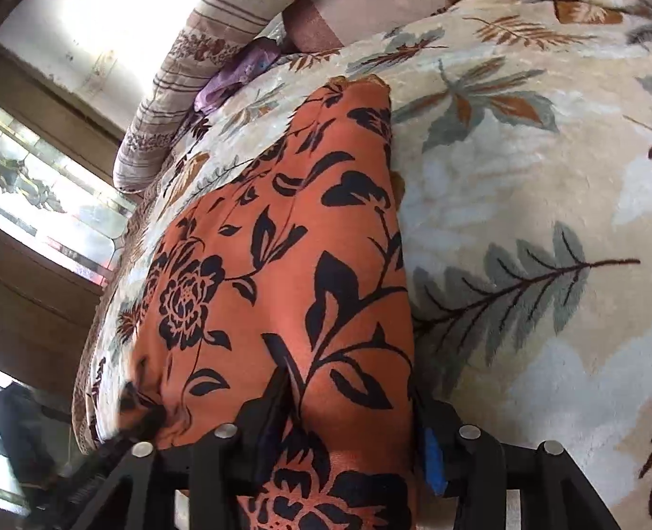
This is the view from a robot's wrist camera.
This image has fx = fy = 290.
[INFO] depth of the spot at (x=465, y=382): 4.2 in
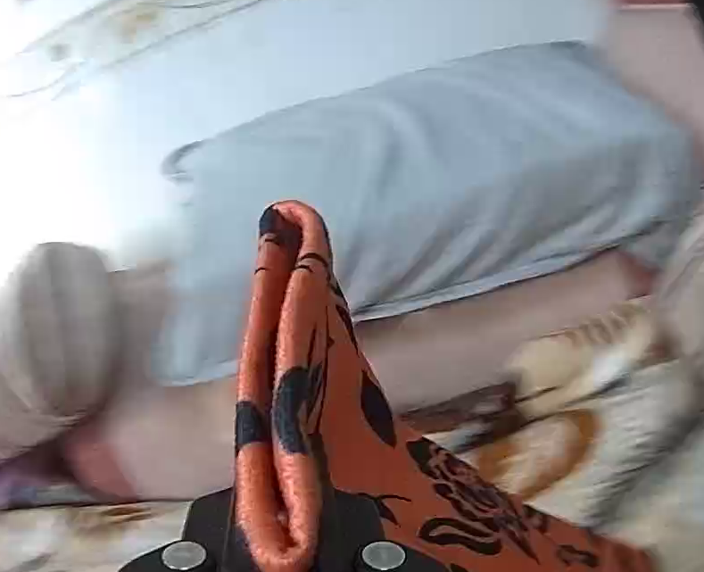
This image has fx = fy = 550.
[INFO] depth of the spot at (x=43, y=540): 20.4 in
